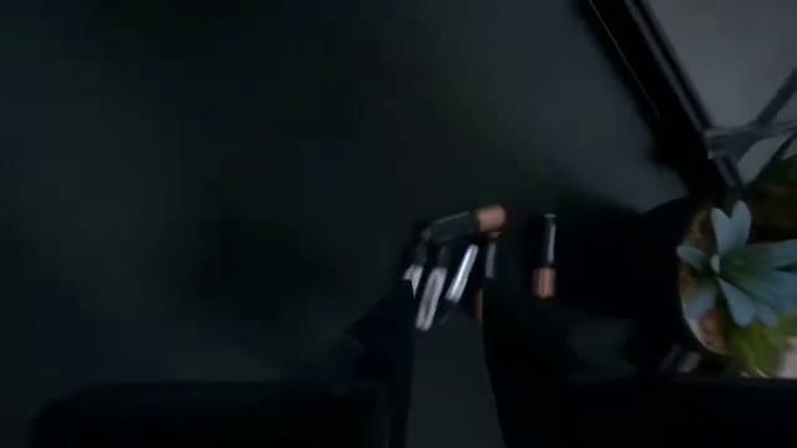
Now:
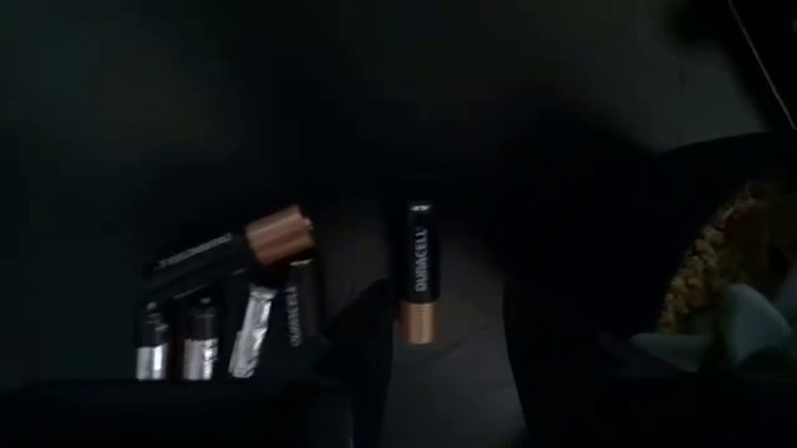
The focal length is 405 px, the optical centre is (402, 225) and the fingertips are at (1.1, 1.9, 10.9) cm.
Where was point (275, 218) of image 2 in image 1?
[490, 208]
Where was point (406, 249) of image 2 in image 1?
[541, 239]
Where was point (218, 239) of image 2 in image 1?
[462, 213]
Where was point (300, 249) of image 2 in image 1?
[499, 225]
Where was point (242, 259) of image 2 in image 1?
[471, 226]
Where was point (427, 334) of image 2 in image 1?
[549, 289]
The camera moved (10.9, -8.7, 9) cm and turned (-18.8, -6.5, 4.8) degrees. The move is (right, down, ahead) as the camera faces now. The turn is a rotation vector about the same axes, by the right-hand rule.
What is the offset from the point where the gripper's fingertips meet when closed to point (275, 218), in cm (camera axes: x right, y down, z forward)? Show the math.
Match in image 1: (490, 208)
Lens distortion: small
Without the rotation = (490, 208) rotated by (18.8, 6.5, -4.8) degrees = (541, 54)
Disparity in x = 541 − 275 = 266 px
Pixels from centre = 541 − 402 = 139 px
Depth = (focal length × move right − pixels from centre × move ahead) / disparity = (405 × 10.9 − 139 × 9) / 266 = (4414.5 − 1251) / 266 = 3163.5 / 266 = 11.9 cm
Right of the camera = (x − centre x) × depth / focal length = (275 − 402) × 11.9 / 405 = -3.7 cm
Down from the camera = (y − centre y) × depth / focal length = (218 − 225) × 11.9 / 405 = -0.2 cm
From the fingertips = (right, down, depth) − fingertips = (-3.7, -0.2, 11.9) − (1.1, 1.9, 10.9) = (-4.8, -2.1, 1.0) cm
Between the fingers? no
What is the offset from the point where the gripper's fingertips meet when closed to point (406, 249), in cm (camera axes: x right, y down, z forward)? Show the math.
Match in image 1: (541, 239)
Lens distortion: small
Without the rotation = (541, 239) rotated by (18.8, 6.5, -4.8) degrees = (598, 85)
Disparity in x = 598 − 406 = 192 px
Pixels from centre = 598 − 402 = 196 px
Depth = (focal length × move right − pixels from centre × move ahead) / disparity = (405 × 10.9 − 196 × 9) / 192 = (4414.5 − 1764) / 192 = 2650.5 / 192 = 13.8 cm
Right of the camera = (x − centre x) × depth / focal length = (406 − 402) × 13.8 / 405 = 0.1 cm
Down from the camera = (y − centre y) × depth / focal length = (249 − 225) × 13.8 / 405 = 0.8 cm
From the fingertips = (right, down, depth) − fingertips = (0.1, 0.8, 13.8) − (1.1, 1.9, 10.9) = (-1.0, -1.1, 2.9) cm
Between the fingers? no
